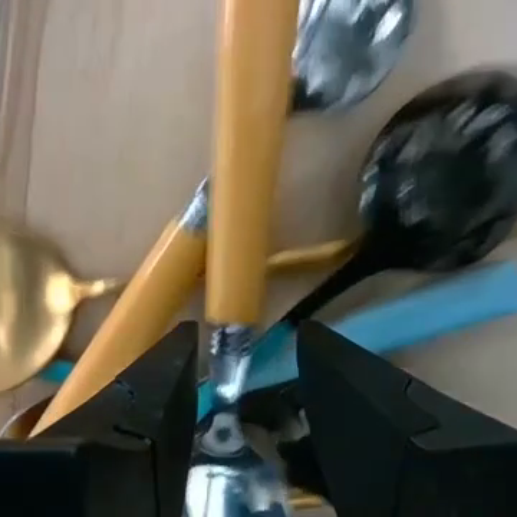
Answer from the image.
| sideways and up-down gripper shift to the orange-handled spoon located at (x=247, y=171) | 0 centimeters to the left; 4 centimeters up |
